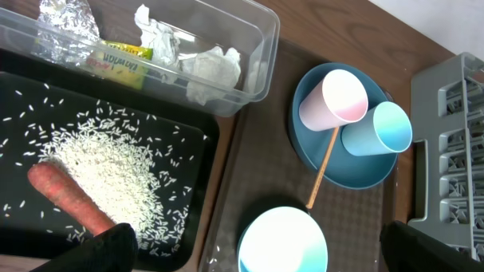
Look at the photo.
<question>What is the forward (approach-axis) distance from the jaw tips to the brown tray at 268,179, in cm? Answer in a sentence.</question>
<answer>Looking down the gripper's axis, the fingertips are behind the brown tray at 268,179 by 24.6 centimetres.</answer>
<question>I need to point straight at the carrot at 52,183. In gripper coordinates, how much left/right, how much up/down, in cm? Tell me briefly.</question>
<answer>You'd move 20.8 centimetres left and 7.9 centimetres down.</answer>
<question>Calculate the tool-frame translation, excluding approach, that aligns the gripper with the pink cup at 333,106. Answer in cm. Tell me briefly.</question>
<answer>It's 10.5 centimetres right and 3.8 centimetres down.</answer>
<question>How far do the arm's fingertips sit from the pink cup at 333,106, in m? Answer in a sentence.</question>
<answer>Right now, the pink cup at 333,106 is 0.293 metres from the gripper tips.</answer>
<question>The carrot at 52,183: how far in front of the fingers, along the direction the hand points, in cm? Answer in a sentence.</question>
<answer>The forward offset of the carrot at 52,183 from the gripper's fingertips along the gripper's axis is 14.6 centimetres.</answer>
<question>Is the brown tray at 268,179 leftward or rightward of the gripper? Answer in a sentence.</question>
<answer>To reach the brown tray at 268,179, the hand has to go right.</answer>
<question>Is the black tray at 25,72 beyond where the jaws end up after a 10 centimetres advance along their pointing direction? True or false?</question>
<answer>true</answer>
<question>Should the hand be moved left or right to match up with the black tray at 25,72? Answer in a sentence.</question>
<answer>In this image, the black tray at 25,72 sits on the gripper's left.</answer>
